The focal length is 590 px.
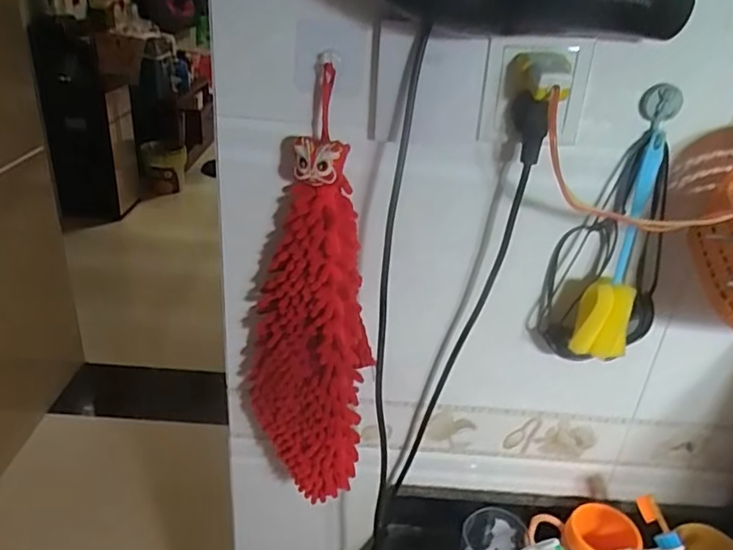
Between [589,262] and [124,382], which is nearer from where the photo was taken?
[589,262]

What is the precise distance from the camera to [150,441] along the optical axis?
1883 mm

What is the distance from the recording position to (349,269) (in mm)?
521

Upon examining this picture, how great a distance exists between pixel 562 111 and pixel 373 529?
0.54 metres

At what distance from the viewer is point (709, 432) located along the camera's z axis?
67.0 cm

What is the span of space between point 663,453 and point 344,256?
1.499 ft

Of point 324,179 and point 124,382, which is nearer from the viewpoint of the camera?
point 324,179

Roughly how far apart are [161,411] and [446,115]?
1.71 metres

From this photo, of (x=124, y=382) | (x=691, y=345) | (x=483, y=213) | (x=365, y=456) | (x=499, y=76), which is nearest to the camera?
(x=499, y=76)

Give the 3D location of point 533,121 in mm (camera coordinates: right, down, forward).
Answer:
(132, -121, 467)

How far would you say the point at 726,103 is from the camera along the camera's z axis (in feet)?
1.62

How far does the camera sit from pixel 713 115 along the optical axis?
499 millimetres

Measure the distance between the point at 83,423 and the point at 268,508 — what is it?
1.42 metres

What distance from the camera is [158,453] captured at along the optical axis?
1.86 m

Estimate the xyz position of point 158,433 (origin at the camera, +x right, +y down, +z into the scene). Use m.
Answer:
(-0.668, 0.507, 1.896)

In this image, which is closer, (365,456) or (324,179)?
(324,179)

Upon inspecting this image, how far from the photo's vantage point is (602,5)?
40.8cm

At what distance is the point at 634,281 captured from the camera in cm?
56.5

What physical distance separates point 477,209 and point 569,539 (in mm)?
387

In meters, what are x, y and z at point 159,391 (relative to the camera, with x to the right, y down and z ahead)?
(-0.694, 0.392, 1.983)

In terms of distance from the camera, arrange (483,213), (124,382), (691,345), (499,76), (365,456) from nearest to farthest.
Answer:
(499,76), (483,213), (691,345), (365,456), (124,382)

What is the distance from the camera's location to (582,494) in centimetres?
71.5

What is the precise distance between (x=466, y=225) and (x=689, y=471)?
423 millimetres
